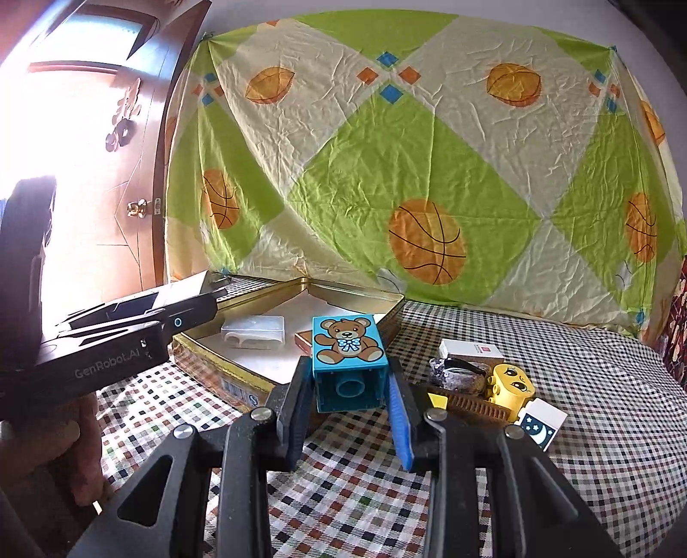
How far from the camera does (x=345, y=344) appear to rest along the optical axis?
0.114m

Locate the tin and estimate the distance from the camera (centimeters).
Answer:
(241, 369), 18.1 centimeters

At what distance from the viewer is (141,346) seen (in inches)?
3.45

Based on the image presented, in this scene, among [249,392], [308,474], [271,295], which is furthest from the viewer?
[271,295]

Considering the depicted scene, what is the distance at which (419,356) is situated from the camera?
324 mm

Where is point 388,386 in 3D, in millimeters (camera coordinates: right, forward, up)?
(17, 103, -37)

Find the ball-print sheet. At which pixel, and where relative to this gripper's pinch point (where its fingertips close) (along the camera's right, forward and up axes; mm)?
(429,171), offset (153, 308, 267)

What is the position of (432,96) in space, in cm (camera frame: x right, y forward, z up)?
(16.9, 39.1, 39.2)

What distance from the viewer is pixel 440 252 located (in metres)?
0.471

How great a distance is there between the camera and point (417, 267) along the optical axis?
19.33 inches

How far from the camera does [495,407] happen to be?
197 mm

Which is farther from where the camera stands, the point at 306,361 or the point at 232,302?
the point at 232,302

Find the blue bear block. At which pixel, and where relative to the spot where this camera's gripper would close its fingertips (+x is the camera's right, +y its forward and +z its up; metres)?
(348, 362), offset (-0.001, -0.025, 0.009)

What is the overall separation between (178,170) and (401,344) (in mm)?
753

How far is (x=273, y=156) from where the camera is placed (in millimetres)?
520

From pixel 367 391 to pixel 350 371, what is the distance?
17mm

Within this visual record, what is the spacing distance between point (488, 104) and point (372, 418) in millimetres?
566

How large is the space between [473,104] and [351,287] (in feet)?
1.447

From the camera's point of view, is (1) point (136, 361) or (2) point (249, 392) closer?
(1) point (136, 361)

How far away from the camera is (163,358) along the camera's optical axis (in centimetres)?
9.6
